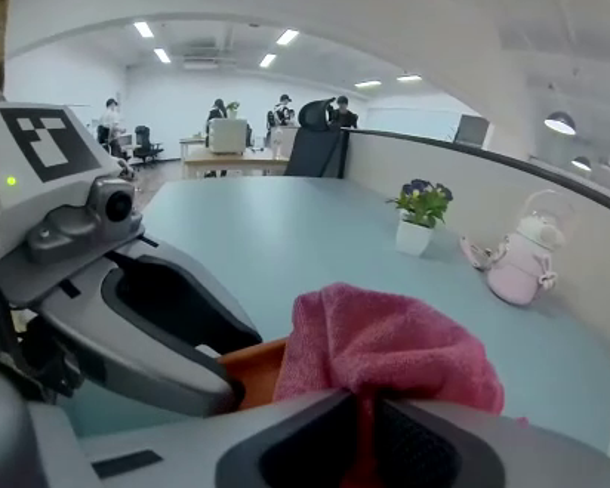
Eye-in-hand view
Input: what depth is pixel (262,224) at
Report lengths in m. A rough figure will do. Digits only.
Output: 0.52
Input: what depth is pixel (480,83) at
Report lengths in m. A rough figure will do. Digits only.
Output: 2.90
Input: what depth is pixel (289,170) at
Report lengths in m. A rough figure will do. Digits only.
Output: 1.41
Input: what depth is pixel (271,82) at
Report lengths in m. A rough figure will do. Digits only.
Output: 4.89
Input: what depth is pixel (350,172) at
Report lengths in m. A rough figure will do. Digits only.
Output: 1.11
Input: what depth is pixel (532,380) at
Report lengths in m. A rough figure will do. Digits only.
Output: 0.14
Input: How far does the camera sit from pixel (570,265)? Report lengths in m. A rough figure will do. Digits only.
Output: 0.26
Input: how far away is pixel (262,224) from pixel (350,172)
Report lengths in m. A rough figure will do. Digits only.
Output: 0.74
